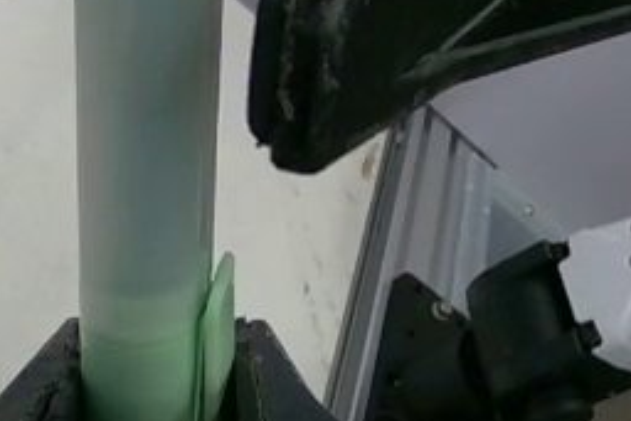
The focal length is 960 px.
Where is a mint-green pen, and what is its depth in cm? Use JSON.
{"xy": [149, 65], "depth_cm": 9.8}
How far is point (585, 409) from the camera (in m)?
0.473
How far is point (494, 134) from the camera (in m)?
0.812
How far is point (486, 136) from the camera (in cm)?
81.6
